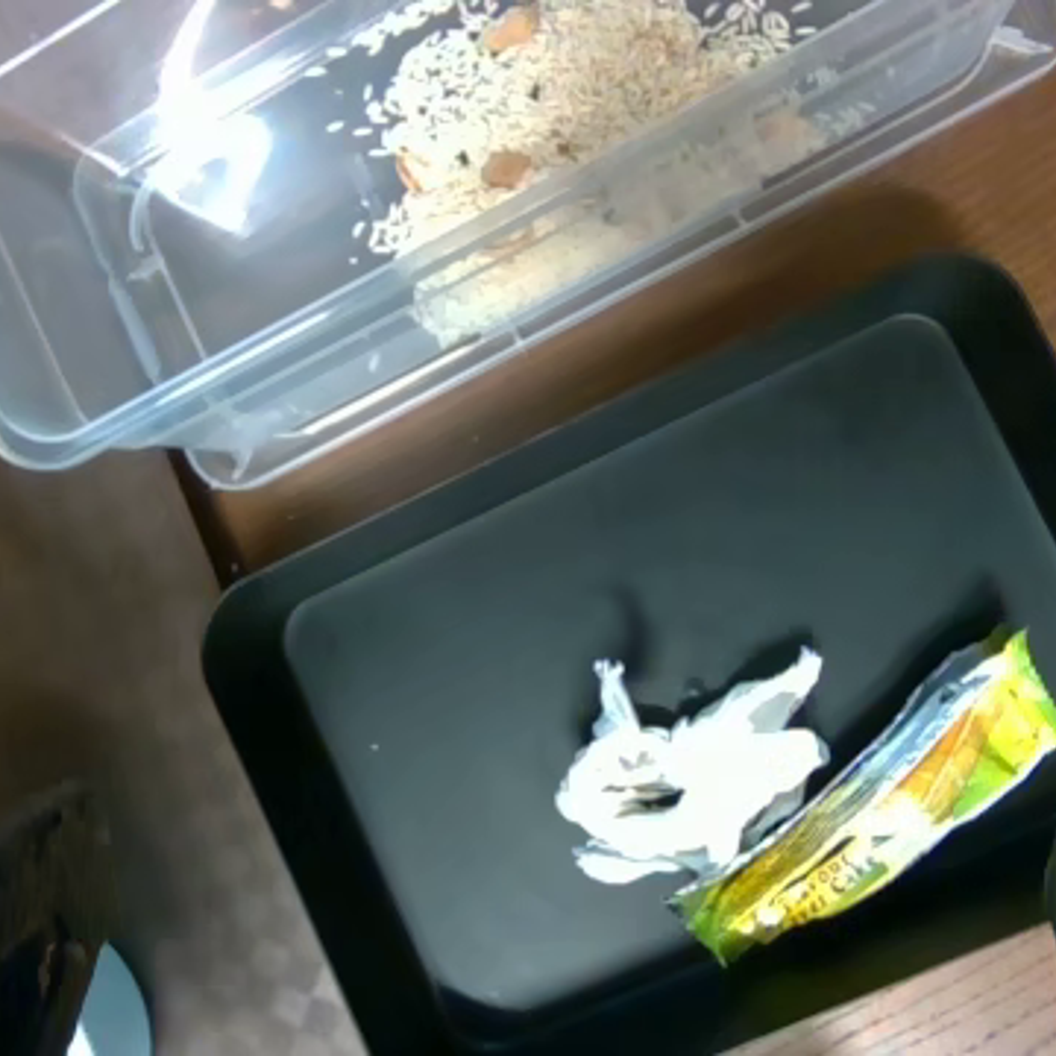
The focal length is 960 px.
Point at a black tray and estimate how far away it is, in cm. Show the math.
Pixel: (843, 494)
Edge pixels: (593, 413), (855, 996)
Span in pixels = √((855 - 593)² + (996 - 413)²) = 639 px
True span ≈ 19.5 cm
Depth = focal length × true span / span in pixels = 960 × 19.5 / 639 = 29.3 cm
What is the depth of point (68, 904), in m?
0.09
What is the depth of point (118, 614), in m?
0.34
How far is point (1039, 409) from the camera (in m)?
0.29
